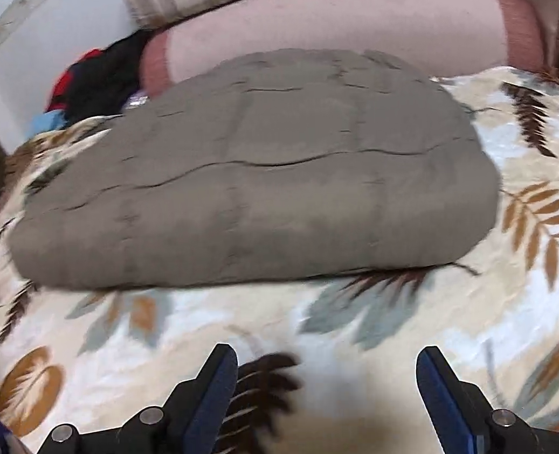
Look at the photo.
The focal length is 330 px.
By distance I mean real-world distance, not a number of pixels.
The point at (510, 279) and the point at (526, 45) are 0.521 m apart.
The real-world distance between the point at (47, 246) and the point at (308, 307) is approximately 0.272 m.
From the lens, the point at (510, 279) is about 0.209 m away.
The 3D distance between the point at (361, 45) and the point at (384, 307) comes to 0.461 m.
